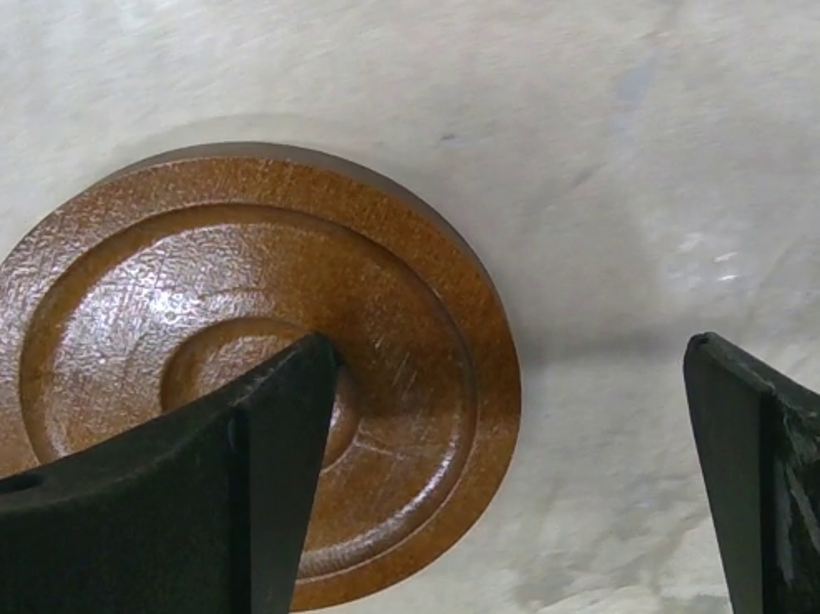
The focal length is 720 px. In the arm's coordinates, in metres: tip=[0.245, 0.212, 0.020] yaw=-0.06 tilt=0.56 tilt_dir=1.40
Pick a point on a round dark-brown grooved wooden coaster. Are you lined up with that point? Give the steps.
Round dark-brown grooved wooden coaster: at (238, 246)
Where the gripper would land: (509, 340)
Gap right in the image ≈ -0.053 m
Gap up in the image ≈ 0.023 m
Image right, in the arm's axes = (cos(yaw), sin(yaw)) = (cos(-0.06), sin(-0.06)) = (0.998, -0.060)
Image up, in the arm's axes = (-sin(yaw), cos(yaw)) = (0.060, 0.998)
Move = gap right · image right + gap up · image up = -0.053 · (0.998, -0.060) + 0.023 · (0.060, 0.998) = (-0.052, 0.026) m
Target = tip + move = (0.245, 0.212) + (-0.052, 0.026) = (0.193, 0.238) m
Length of the move = √((-0.052)² + 0.026²) = 0.058 m
Lined up (within 0.02 m)? 0.058 ≥ 0.02, so no
